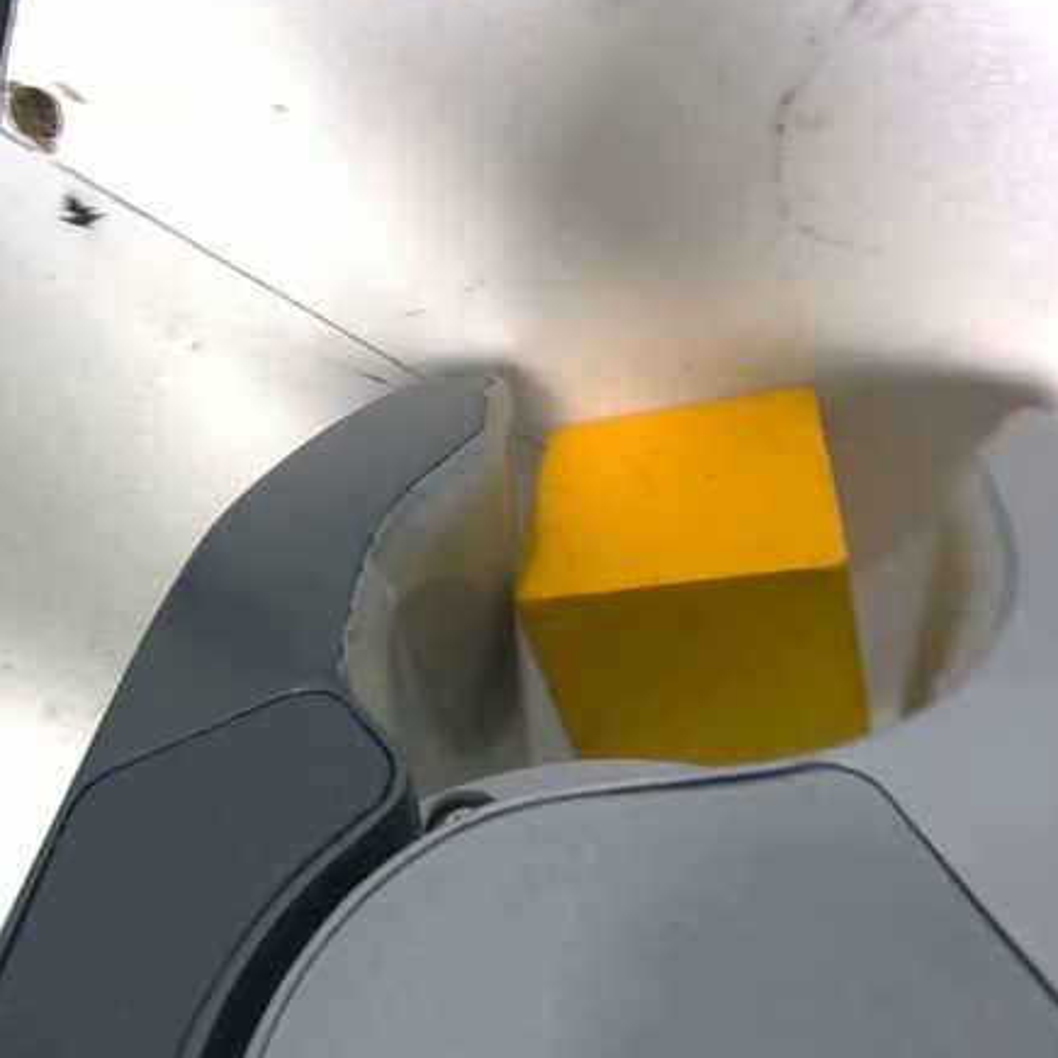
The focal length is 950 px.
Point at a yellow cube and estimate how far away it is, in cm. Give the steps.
Position in the image: (684, 582)
Edges: (522, 616), (844, 563)
Size in pixels = √((844 - 522)² + (616 - 563)²) = 326 px
Actual size ≈ 3.8 cm
Depth = focal length × actual size / size in pixels = 950 × 3.8 / 326 = 11.1 cm
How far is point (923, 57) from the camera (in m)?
0.110
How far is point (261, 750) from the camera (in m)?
0.071
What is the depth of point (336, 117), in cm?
12.7
